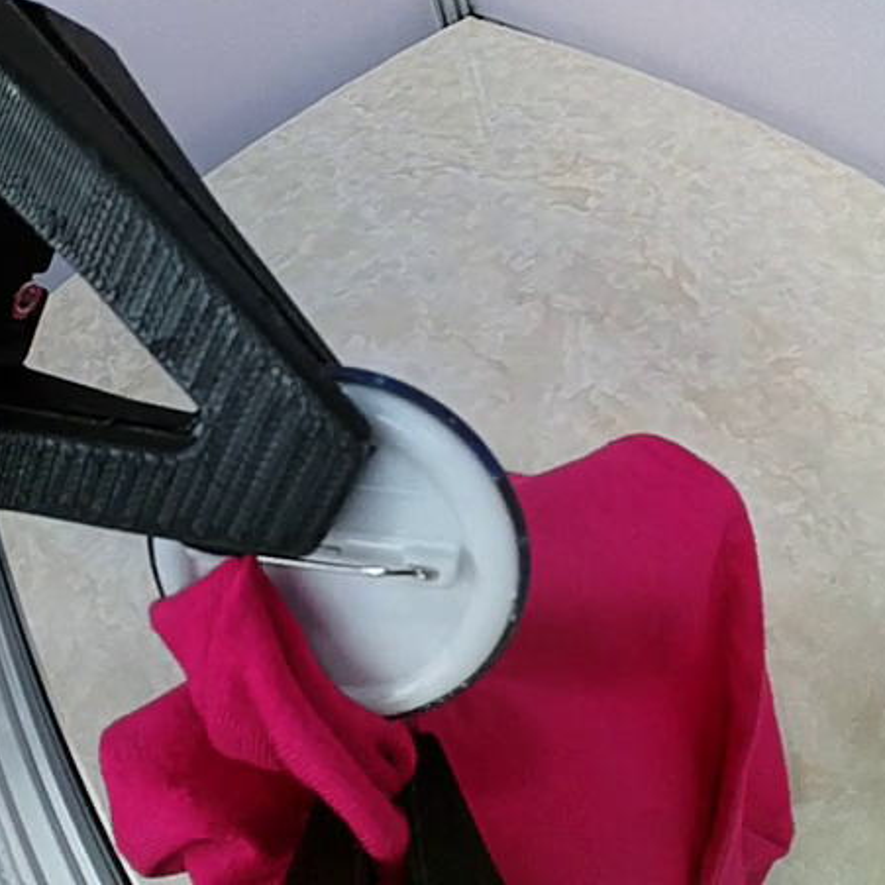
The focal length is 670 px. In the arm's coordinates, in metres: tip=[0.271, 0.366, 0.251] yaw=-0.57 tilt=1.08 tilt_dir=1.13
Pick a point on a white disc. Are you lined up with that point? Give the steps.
White disc: pixel (432, 511)
Where the gripper would land if lowered straight down: (378, 760)
Gap right in the image ≈ 0.017 m
Gap up in the image ≈ 0.018 m
Image right, in the arm's axes = (cos(yaw), sin(yaw)) = (cos(-0.57), sin(-0.57)) = (0.842, -0.540)
Image up, in the arm's axes = (-sin(yaw), cos(yaw)) = (0.540, 0.842)
Move = gap right × image right + gap up × image up = 0.017 × (0.842, -0.540) + 0.018 × (0.540, 0.842) = (0.024, 0.006) m
Goal = tip + move = (0.271, 0.366) + (0.024, 0.006) = (0.295, 0.372) m
Distance to move = √(0.024² + 0.006²) = 0.025 m
Lined up (within 0.02 m)? 0.025 ≥ 0.02, so no
